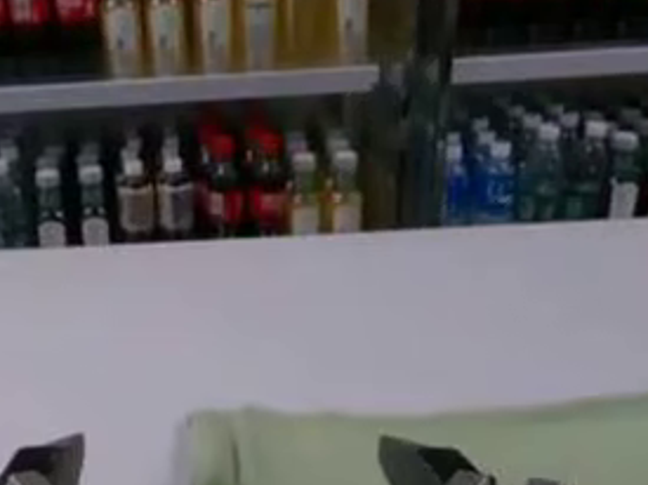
Looking through the camera, the point at (644, 344) is about 1.3 feet away.
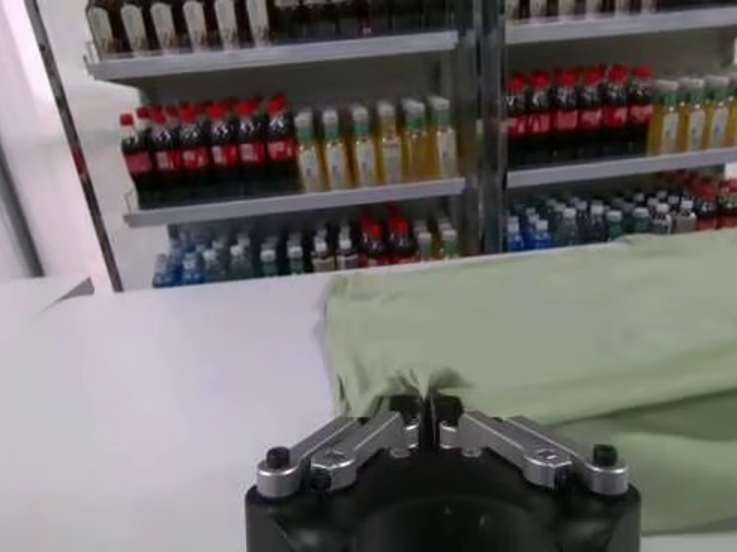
Looking through the camera, the point at (484, 287) is about 1.5 feet away.
